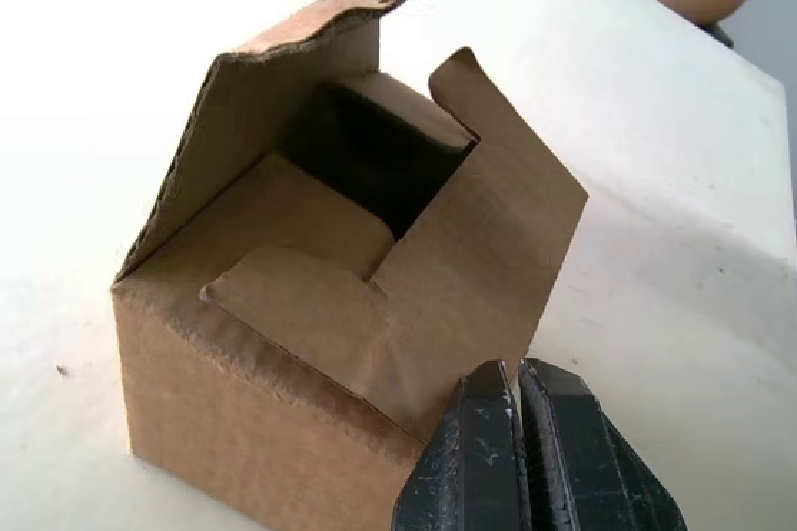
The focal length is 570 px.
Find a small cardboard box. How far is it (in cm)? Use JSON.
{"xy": [354, 241], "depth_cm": 10.4}
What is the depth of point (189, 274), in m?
0.088
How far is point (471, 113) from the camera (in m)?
0.135
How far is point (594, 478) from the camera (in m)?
0.064
